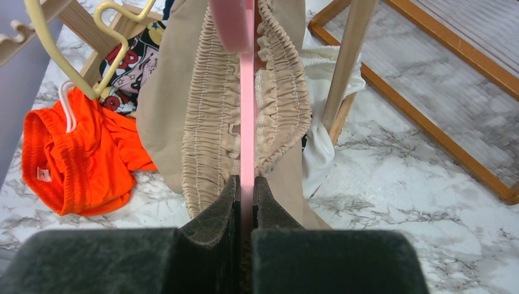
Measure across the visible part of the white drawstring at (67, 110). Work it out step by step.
Real size ≈ 10.1 cm
Edges: (66, 81), (68, 132)
Size in pixels = √((68 − 66)² + (132 − 81)²) = 51 px
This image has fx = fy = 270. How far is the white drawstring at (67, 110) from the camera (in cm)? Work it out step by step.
Depth = focal length × real size ÷ size in pixels = 270 × 10.1 ÷ 51 = 53.5 cm
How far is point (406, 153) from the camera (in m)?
0.496
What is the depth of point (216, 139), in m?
0.194
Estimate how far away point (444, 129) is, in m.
0.494
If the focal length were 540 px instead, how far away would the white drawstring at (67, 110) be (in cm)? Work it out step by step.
Depth = focal length × real size ÷ size in pixels = 540 × 10.1 ÷ 51 = 106.9 cm
